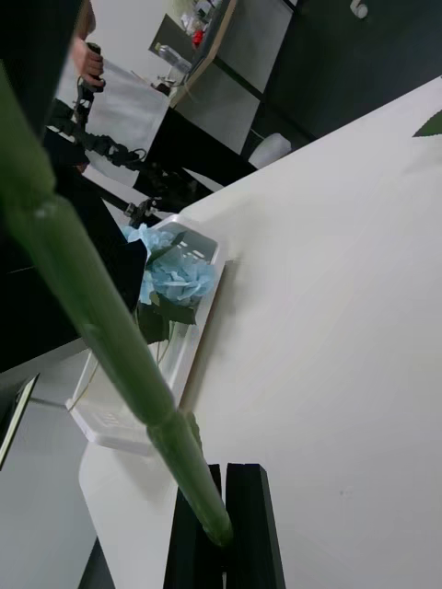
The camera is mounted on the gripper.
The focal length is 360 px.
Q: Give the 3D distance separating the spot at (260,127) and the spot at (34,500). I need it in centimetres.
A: 277.9
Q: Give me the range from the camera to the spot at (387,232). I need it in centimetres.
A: 36.0
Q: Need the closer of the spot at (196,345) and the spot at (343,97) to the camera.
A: spot at (196,345)
